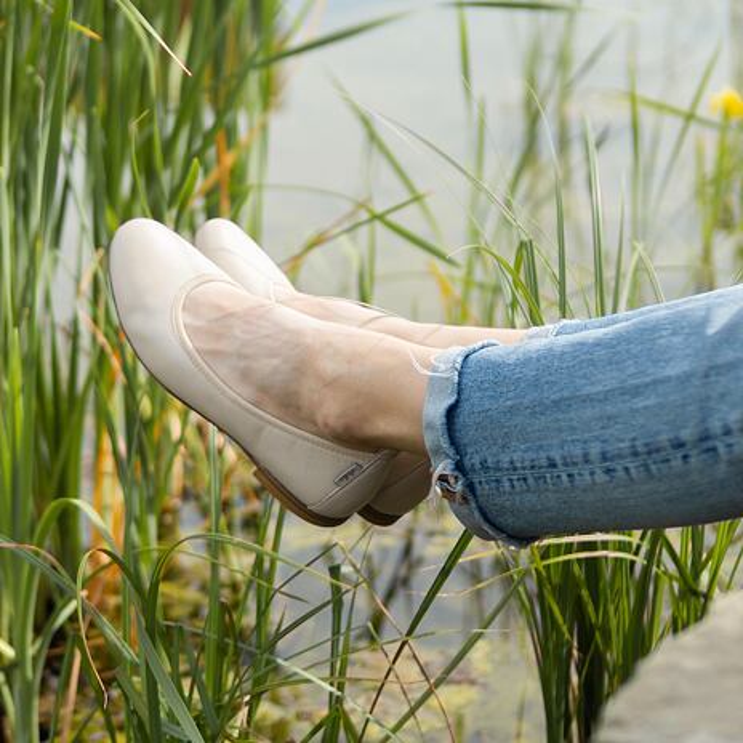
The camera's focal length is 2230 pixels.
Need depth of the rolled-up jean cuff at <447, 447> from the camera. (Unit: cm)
About 129.7 centimeters
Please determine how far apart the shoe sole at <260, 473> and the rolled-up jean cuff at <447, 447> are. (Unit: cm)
About 23.9 centimeters
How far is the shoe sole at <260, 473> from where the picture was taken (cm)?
About 150.3 centimeters
